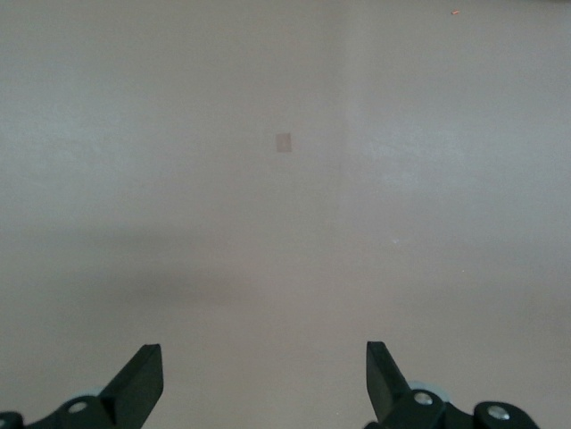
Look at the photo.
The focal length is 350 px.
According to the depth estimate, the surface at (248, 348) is 0.587 metres from the camera.
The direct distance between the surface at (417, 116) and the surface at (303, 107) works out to 0.184 metres.
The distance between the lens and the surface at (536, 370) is 0.606 metres.
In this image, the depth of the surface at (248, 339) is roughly 0.585 metres.
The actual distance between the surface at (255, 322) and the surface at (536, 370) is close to 0.503 metres.
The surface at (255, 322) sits 0.582 metres from the camera.
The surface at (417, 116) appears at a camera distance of 0.553 metres.
